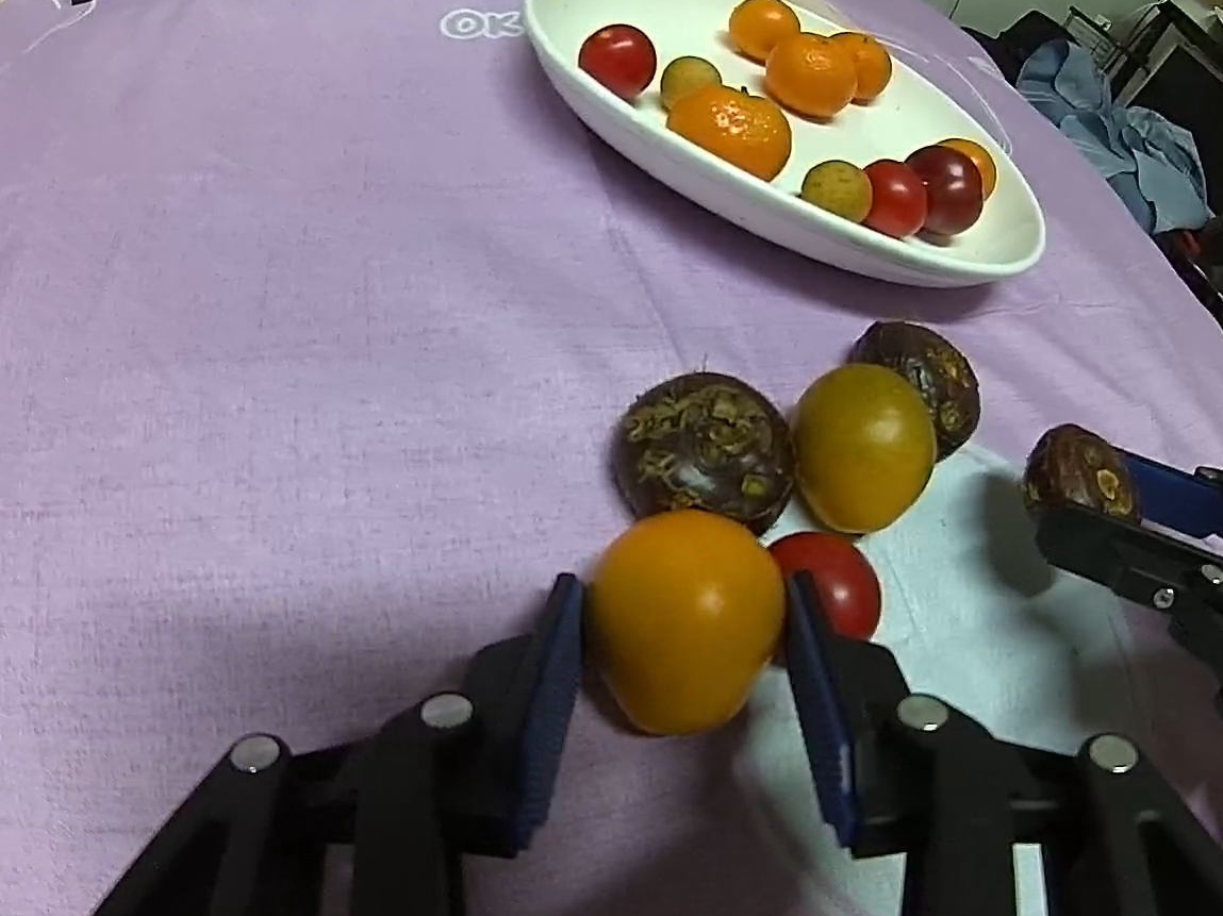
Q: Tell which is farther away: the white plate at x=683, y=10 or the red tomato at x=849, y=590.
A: The white plate
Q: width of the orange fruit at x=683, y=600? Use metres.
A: 0.034 metres
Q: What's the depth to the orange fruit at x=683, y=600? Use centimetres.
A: 10.0 centimetres
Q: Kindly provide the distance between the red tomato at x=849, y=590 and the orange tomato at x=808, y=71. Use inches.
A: 9.4 inches
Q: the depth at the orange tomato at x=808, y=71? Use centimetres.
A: 26.3 centimetres
